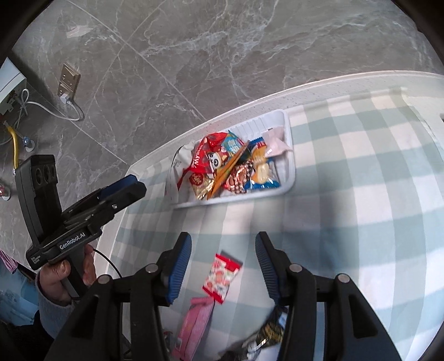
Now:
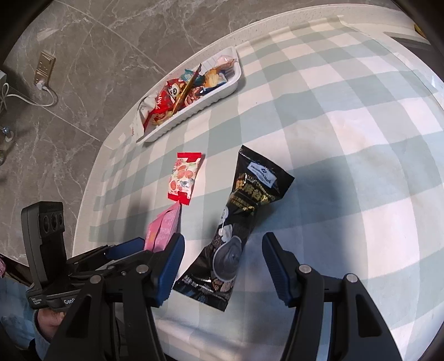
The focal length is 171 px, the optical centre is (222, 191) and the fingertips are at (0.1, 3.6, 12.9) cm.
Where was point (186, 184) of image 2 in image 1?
[222, 290]
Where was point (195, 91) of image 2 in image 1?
[239, 171]
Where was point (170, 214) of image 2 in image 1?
[205, 309]
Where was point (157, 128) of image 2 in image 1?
[193, 200]
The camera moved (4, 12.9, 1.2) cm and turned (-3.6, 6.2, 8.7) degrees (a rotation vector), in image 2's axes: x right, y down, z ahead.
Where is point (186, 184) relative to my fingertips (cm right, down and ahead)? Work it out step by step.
In image 1: (222, 290)
Lens distortion: too large to triangulate
Depth ~ 20.0 cm
Right of the camera = (x - centre x) * depth / focal length = (186 - 222) * 20.0 / 171 = -4.2 cm
Down from the camera = (y - centre y) * depth / focal length = (184 - 191) * 20.0 / 171 = -0.8 cm
Offset = (right, down, depth) - fingertips = (-4.2, -0.8, 20.0) - (0.1, 3.6, 12.9) = (-4.3, -4.4, 7.1) cm
Is that point where the fingertips would close? no
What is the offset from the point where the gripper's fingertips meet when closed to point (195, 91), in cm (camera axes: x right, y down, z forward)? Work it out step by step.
In image 1: (239, 171)
Lens distortion: too large to triangulate
Depth ~ 26.3 cm
Right of the camera ~ -4.7 cm
Down from the camera ~ -17.8 cm
Offset = (right, down, depth) - fingertips = (-4.7, -17.8, 26.3) - (0.1, 3.6, 12.9) = (-4.8, -21.4, 13.4) cm
Is that point where the fingertips would close? no
